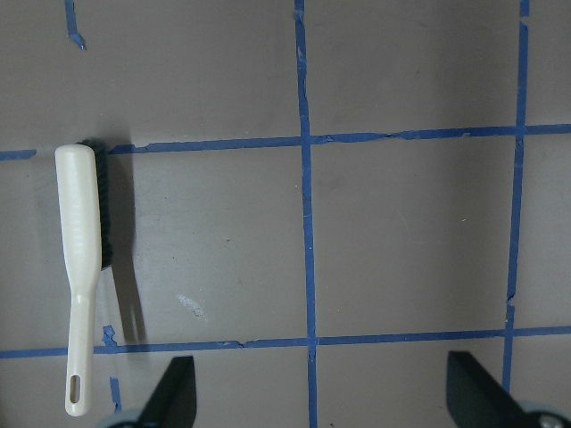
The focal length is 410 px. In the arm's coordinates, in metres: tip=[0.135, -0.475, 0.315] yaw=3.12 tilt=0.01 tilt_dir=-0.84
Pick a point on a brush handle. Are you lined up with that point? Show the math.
Brush handle: at (82, 316)
Spot straight below the gripper: (300, 235)
Error right in the image ≈ -0.227 m
Error up in the image ≈ -0.070 m
Image right, in the arm's axes = (cos(yaw), sin(yaw)) = (cos(3.12), sin(3.12)) = (-1.000, 0.022)
Image up, in the arm's axes = (-sin(yaw), cos(yaw)) = (-0.022, -1.000)
Move = error right * image right + error up * image up = -0.227 * (-1.000, 0.022) + (-0.070) * (-0.022, -1.000) = (0.229, 0.065) m
Target = tip + move = (0.135, -0.475) + (0.229, 0.065) = (0.364, -0.410) m
Length of the move = sqrt(0.229^2 + 0.065^2) = 0.238 m
Lined up (within 0.02 m)? 0.238 >= 0.02, so no
